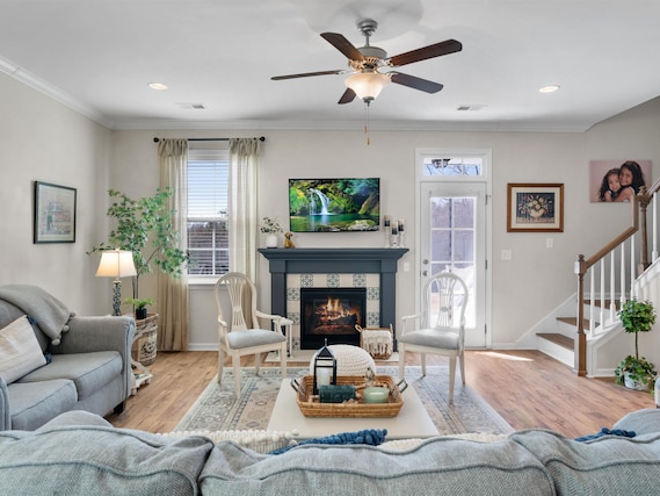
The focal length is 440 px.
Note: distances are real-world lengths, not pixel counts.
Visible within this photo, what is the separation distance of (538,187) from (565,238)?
2.27 feet

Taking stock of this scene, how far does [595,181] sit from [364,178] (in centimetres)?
277

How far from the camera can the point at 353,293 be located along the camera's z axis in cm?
512

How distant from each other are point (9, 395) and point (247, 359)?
2580 mm

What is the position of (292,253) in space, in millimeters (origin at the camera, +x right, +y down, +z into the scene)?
(-423, 67, 4987)

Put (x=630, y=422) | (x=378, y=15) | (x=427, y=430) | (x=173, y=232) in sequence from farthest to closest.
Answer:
(x=173, y=232)
(x=378, y=15)
(x=427, y=430)
(x=630, y=422)

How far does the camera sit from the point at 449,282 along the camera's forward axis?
4464mm

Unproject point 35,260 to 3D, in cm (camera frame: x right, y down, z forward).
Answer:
(-254, 11, 378)

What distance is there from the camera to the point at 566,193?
17.0ft

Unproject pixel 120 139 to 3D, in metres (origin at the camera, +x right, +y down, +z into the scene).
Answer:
(-2.45, -1.26, 5.11)

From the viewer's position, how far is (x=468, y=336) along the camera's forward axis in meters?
5.24

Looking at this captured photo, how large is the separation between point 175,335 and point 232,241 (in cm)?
127

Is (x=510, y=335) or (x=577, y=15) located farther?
(x=510, y=335)

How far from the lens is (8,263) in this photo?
3.46m

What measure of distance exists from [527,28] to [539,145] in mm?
2728

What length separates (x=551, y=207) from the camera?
17.0 feet

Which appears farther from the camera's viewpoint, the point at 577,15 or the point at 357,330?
the point at 357,330

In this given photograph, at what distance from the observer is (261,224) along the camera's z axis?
5.14m

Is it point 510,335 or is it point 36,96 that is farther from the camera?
point 510,335

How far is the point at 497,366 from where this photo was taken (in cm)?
455

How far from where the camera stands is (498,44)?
3023 mm

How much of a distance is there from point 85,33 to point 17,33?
454 millimetres

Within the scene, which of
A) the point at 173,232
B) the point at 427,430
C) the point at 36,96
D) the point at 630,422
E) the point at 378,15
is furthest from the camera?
the point at 173,232
